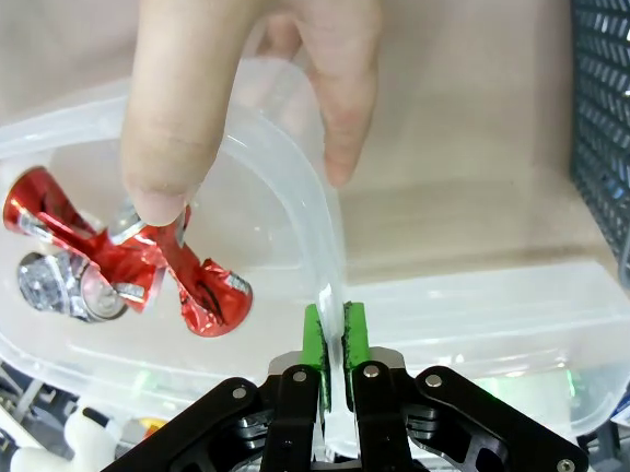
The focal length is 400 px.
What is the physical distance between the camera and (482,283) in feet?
1.151

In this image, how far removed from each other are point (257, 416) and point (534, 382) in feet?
1.492

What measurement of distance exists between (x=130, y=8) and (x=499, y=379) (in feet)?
1.842

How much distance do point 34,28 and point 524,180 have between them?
482mm

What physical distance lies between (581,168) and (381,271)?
0.682 feet

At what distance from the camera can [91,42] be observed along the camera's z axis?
288mm

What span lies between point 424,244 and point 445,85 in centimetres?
14.5

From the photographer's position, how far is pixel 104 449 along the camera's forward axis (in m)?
0.600

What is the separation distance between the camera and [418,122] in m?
0.294

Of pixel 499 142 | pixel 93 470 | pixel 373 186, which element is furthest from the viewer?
pixel 93 470

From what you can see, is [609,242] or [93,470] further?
[93,470]

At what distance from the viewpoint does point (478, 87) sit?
269mm

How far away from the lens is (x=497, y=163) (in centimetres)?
30.0

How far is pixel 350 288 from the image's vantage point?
395mm

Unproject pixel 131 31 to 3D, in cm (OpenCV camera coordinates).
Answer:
(-15.6, -17.3, 28.1)

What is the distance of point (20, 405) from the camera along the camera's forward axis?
4.458 feet

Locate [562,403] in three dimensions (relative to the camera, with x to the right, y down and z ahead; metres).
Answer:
(0.300, 0.204, 0.387)

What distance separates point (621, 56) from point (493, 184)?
161mm

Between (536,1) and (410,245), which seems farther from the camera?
(410,245)

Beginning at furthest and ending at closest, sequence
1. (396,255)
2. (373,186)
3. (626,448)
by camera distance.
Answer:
(626,448) > (396,255) > (373,186)

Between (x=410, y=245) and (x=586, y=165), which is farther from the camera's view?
(x=410, y=245)

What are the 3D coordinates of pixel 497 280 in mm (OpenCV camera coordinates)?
(173, 42, 350)

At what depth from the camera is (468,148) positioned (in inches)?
11.71
